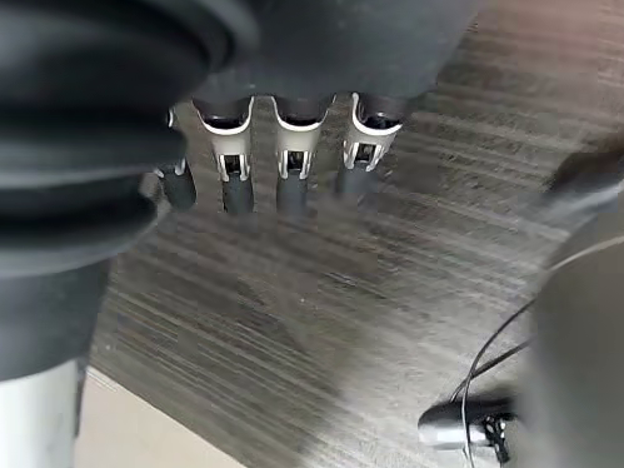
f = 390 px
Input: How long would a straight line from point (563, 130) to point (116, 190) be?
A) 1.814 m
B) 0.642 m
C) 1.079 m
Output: B) 0.642 m
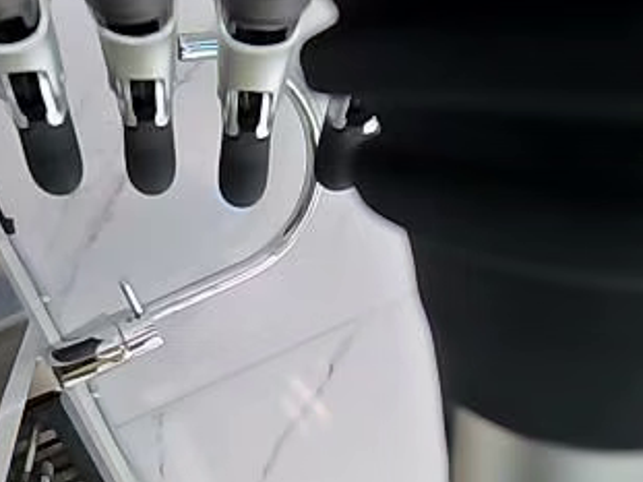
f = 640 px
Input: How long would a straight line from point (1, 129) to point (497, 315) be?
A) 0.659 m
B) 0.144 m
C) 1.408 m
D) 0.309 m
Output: A) 0.659 m
